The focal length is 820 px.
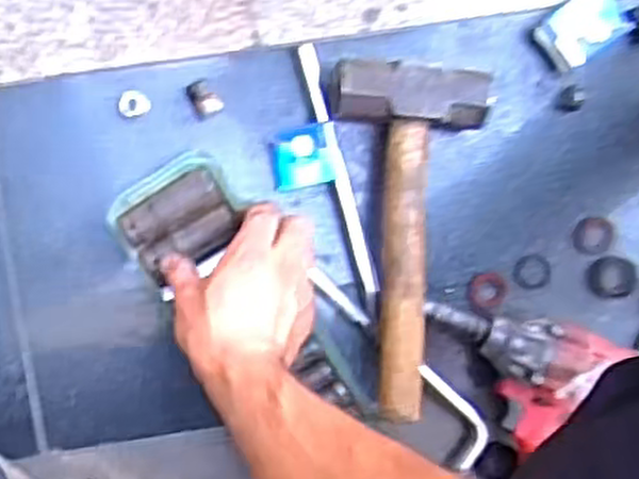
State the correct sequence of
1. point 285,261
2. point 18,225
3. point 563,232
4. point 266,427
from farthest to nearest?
point 563,232
point 18,225
point 285,261
point 266,427

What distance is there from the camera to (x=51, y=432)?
0.647 meters

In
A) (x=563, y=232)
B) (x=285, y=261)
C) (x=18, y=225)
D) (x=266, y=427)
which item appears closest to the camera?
(x=266, y=427)

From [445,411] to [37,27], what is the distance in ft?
1.509

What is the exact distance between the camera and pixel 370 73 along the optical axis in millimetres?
631

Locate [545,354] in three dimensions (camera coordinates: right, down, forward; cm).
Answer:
(17.1, 9.0, 65.0)

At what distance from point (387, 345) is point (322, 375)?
6.2cm

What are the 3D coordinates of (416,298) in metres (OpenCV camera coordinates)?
(0.072, 0.046, 0.636)

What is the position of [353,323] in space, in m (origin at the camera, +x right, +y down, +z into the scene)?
(0.026, 0.069, 0.674)

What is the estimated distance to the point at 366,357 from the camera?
674 millimetres

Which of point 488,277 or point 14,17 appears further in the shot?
point 488,277

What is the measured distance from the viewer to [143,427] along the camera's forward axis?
0.655 metres

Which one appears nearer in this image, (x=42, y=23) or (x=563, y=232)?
(x=42, y=23)

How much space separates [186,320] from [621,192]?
39.0 cm

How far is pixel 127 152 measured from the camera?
2.107 feet

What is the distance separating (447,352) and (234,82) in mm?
296

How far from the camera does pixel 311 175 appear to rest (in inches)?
25.44

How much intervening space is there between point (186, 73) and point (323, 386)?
274mm

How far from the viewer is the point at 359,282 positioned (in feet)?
2.225

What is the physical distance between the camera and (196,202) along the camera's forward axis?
2.040 ft

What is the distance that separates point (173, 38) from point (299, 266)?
0.705ft

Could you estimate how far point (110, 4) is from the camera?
638mm
